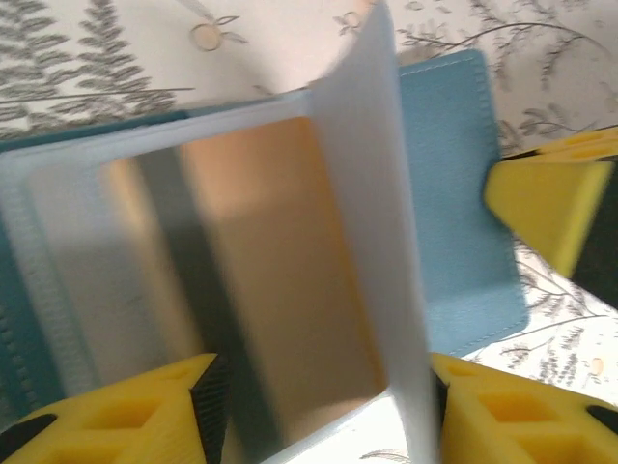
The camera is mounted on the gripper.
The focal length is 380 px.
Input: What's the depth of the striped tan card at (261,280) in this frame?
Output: approx. 11.4cm
